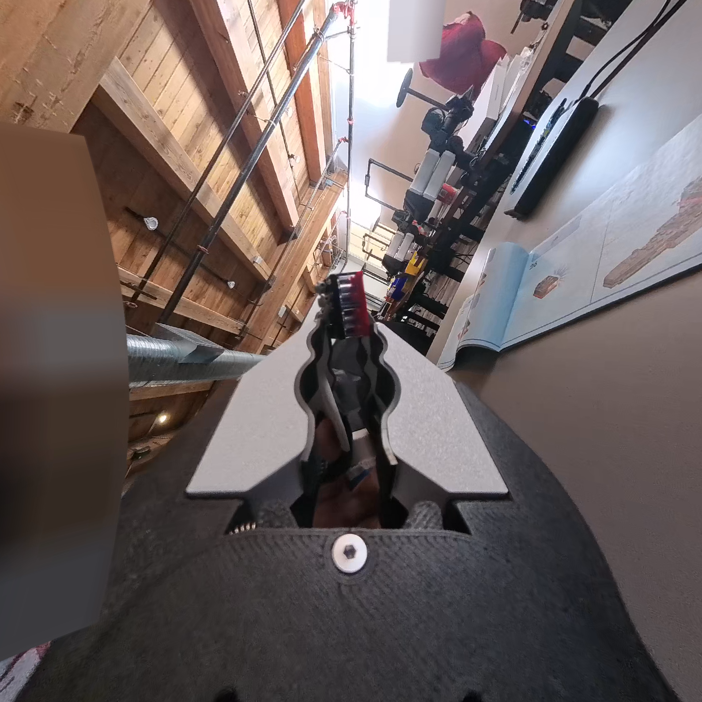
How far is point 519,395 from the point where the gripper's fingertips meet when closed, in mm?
159

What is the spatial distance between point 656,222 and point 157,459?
0.895ft

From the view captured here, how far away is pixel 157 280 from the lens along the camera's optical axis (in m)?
3.564

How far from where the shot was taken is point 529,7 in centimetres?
204.4

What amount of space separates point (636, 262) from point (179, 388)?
522.5 centimetres

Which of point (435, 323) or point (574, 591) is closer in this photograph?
point (574, 591)

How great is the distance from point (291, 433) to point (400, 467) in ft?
0.095

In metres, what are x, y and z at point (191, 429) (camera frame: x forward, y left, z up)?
(0.077, 0.042, -0.021)

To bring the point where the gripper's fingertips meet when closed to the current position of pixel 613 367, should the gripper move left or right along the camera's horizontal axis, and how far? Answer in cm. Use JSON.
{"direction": "right", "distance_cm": 14.4}

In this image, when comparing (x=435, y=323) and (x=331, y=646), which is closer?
(x=331, y=646)

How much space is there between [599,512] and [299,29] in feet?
16.930

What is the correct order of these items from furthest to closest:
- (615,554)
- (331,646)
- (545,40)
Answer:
(545,40) > (615,554) > (331,646)

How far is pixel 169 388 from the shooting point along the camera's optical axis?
427.5cm

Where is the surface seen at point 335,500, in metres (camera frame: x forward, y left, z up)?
(0.188, 0.010, -0.095)

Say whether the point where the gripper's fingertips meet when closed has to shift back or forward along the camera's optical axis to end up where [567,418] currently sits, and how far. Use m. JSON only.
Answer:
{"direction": "forward", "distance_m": 0.021}

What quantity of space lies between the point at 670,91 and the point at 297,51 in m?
5.101

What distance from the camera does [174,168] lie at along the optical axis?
269.0cm

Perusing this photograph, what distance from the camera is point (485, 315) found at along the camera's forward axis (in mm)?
305

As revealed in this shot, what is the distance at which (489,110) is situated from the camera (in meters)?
1.212

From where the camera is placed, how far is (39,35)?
4.159ft

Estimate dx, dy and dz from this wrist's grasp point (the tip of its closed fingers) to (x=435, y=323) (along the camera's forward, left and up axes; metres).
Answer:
(4.249, -1.266, 0.398)

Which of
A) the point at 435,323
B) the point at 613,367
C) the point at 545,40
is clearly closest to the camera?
the point at 613,367

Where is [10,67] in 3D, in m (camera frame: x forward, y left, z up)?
(1.253, 1.449, 1.205)

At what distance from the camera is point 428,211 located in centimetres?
119.8

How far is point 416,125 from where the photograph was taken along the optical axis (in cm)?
420.1

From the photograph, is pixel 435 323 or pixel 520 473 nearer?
pixel 520 473

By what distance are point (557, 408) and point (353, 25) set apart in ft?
16.975
